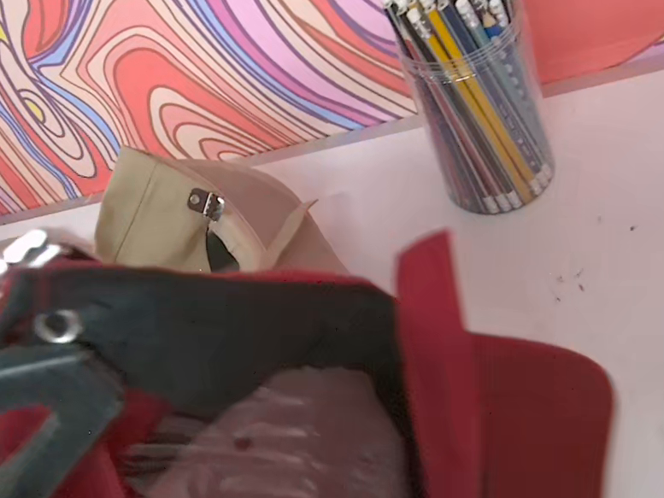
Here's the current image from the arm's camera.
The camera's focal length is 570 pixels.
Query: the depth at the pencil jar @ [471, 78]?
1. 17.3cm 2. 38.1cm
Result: 2
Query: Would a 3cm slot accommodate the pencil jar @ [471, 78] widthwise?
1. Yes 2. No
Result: 2
